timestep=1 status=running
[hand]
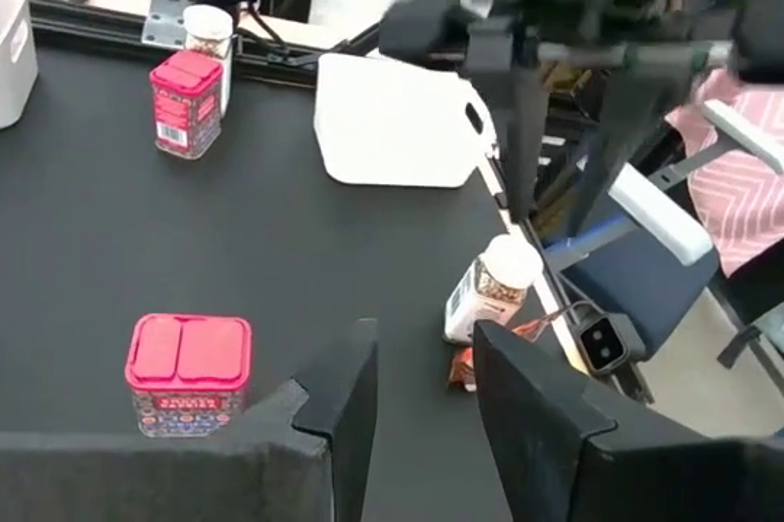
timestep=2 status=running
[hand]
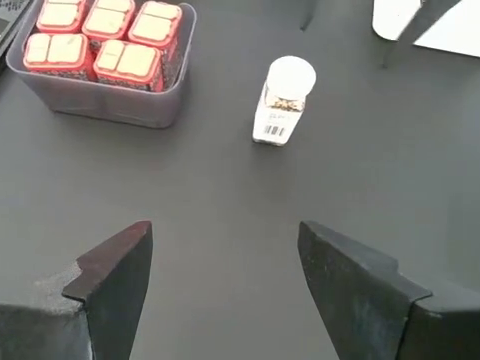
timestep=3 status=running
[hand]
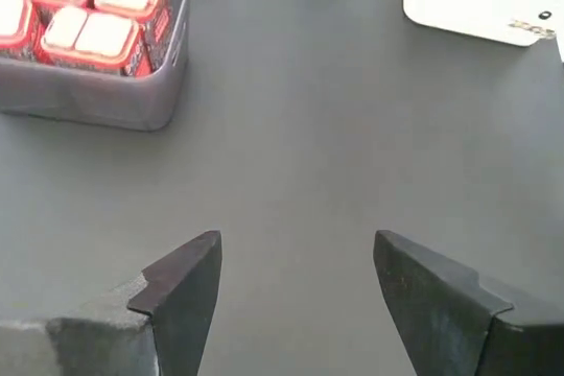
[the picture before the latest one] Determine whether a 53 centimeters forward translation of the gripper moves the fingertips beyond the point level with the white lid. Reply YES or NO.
YES
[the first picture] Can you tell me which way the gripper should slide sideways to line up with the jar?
right
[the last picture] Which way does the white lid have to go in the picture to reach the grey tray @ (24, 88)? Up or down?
down
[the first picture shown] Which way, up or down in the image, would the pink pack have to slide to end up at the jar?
up
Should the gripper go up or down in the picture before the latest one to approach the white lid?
up
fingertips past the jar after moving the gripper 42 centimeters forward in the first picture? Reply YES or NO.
YES
